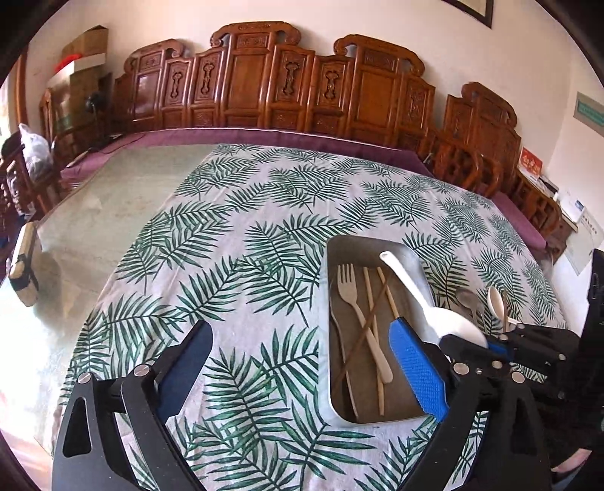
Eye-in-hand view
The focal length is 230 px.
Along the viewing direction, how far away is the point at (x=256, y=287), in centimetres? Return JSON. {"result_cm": 27.6}
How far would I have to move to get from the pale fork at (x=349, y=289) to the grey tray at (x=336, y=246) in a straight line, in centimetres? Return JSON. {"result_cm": 5.5}
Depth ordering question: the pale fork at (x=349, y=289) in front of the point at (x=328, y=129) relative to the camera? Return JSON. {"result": true}
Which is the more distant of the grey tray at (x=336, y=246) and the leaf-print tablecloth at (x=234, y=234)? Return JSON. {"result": "leaf-print tablecloth"}
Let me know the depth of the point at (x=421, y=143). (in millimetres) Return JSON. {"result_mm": 1080}
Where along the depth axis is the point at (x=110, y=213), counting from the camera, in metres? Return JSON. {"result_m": 0.341}
